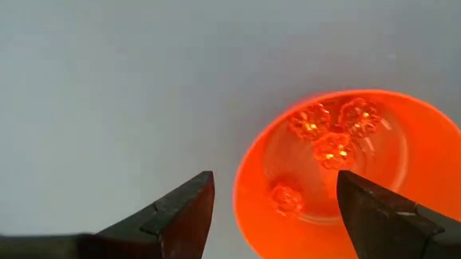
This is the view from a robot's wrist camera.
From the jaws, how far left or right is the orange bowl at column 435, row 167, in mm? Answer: right by 88
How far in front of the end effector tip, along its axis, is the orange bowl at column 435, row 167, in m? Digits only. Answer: 0.030
